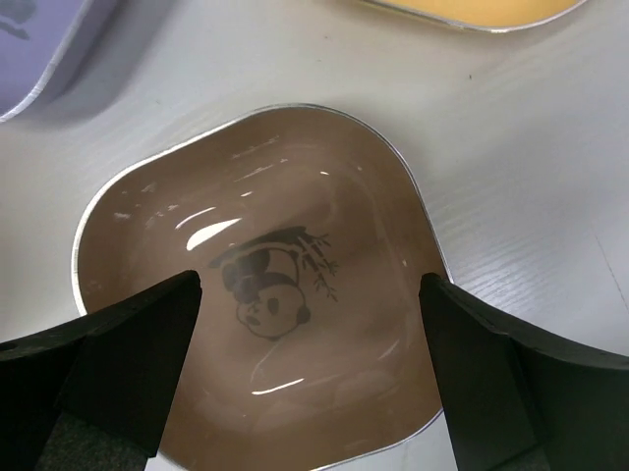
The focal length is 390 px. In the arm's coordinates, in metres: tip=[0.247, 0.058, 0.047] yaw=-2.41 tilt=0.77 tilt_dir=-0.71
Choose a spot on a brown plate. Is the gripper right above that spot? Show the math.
Brown plate: pixel (291, 205)
Going straight down, the gripper lands at: (320, 265)
Gap right in the picture ≈ -0.014 m
Gap up in the picture ≈ 0.028 m
Picture right, in the arm's axes = (cos(yaw), sin(yaw)) = (cos(-2.41), sin(-2.41)) = (-0.744, -0.668)
Picture up, in the arm's axes = (-sin(yaw), cos(yaw)) = (0.668, -0.744)
Move = gap right × picture right + gap up × picture up = -0.014 × (-0.744, -0.668) + 0.028 × (0.668, -0.744) = (0.029, -0.011) m
Goal = tip + move = (0.247, 0.058) + (0.029, -0.011) = (0.276, 0.047) m
Length of the move = √(0.029² + (-0.011)²) = 0.031 m
Lined up (within 0.02 m)? 0.031 ≥ 0.02, so no
